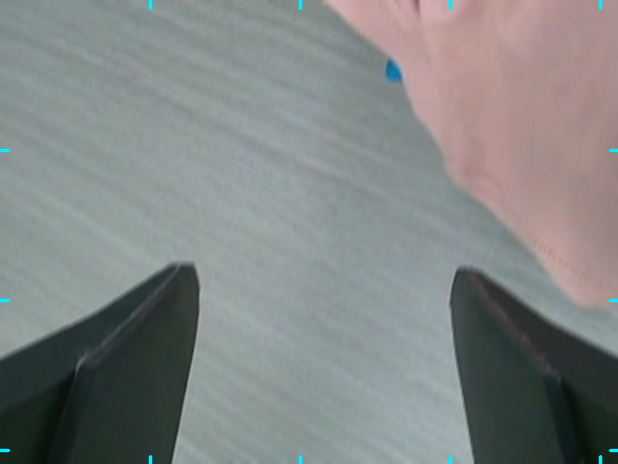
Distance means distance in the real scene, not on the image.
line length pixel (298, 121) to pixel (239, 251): 7.0 cm.
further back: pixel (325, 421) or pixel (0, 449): Pixel (325, 421).
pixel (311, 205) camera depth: 30.1 cm.
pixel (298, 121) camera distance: 29.6 cm.
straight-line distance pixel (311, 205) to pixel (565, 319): 11.7 cm.
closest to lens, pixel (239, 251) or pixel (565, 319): Pixel (565, 319).
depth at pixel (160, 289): 12.7 cm.
